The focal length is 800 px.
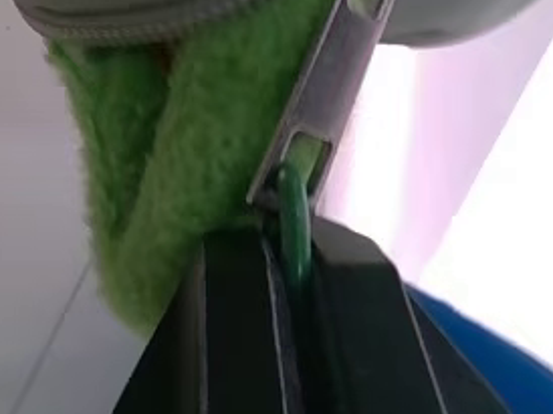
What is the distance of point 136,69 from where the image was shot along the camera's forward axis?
0.093 m

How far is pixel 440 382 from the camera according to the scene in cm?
6.9

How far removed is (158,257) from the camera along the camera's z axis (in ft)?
0.302

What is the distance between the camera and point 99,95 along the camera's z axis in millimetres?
95

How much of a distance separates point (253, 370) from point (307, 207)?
24mm

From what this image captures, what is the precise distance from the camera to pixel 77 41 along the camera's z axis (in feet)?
0.303

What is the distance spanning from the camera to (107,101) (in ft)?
0.311

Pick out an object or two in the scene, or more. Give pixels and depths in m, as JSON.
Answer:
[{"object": "green plush keychain", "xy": [194, 134], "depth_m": 0.087}]

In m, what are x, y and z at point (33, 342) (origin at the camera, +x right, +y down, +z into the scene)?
(-0.098, 0.054, 0.312)

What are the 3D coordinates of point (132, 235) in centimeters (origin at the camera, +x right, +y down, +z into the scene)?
(-1.8, 0.3, 9.5)

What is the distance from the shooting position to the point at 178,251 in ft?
0.297

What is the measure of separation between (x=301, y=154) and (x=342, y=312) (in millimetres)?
22

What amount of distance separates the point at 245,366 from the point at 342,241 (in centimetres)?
2.1

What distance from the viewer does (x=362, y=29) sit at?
0.281ft
